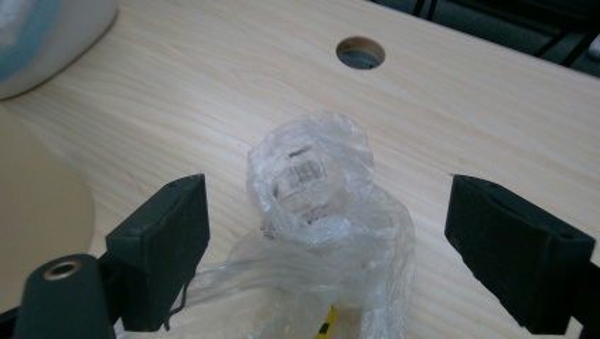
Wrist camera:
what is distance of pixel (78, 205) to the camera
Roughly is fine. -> 0.21 m
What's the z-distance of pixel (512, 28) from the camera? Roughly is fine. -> 1.28 m
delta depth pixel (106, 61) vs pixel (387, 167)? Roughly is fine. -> 0.05 m
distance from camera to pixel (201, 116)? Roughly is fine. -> 0.27 m
